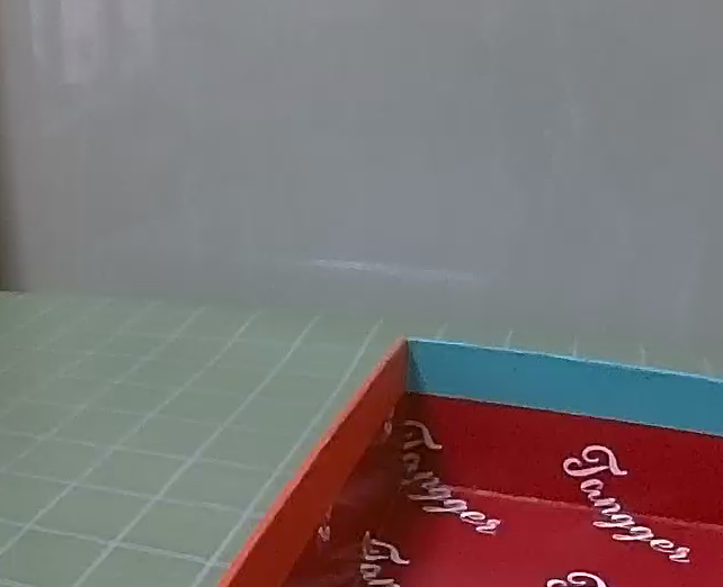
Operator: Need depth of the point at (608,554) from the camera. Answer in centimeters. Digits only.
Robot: 25.6
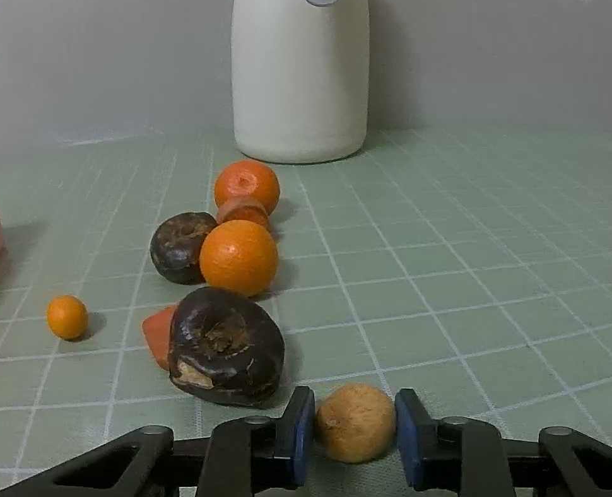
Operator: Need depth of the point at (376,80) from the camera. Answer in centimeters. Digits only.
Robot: 49.4
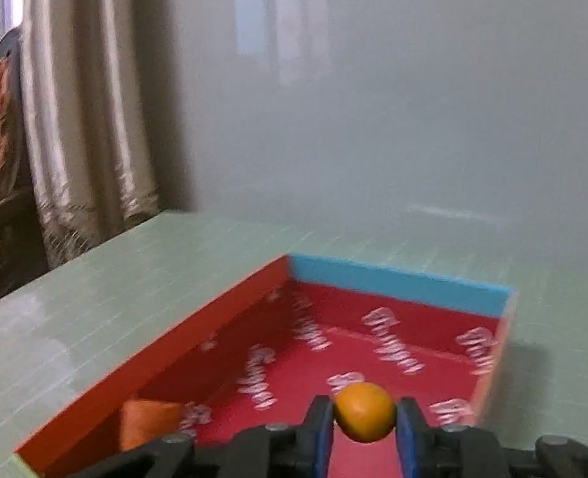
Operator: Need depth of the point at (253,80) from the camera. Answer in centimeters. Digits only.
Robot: 58.6
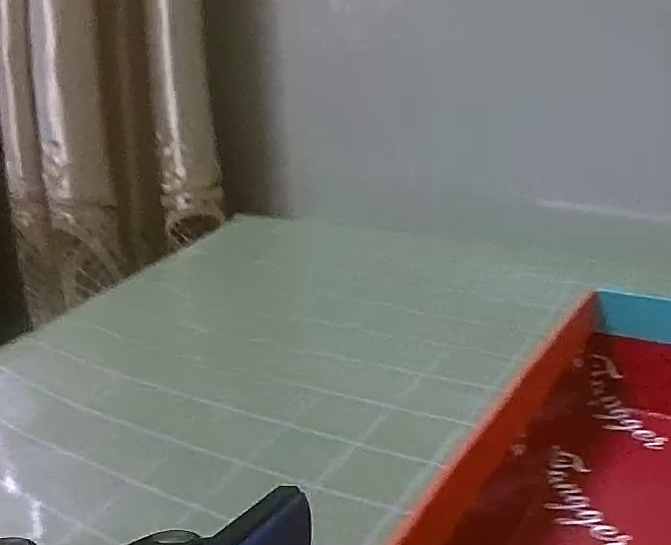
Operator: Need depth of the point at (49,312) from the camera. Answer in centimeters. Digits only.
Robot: 66.7
